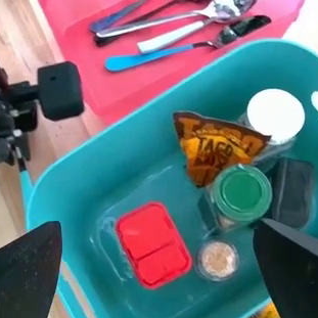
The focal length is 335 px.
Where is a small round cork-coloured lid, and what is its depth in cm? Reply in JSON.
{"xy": [219, 260], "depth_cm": 29.3}
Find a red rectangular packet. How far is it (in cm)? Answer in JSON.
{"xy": [151, 246], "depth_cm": 27.9}
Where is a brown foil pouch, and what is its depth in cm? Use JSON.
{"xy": [212, 148], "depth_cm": 30.5}
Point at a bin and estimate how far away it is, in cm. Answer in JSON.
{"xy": [65, 179], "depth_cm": 29.0}
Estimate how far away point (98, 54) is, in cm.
42.9
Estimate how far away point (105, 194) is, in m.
0.36
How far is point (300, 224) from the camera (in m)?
0.27
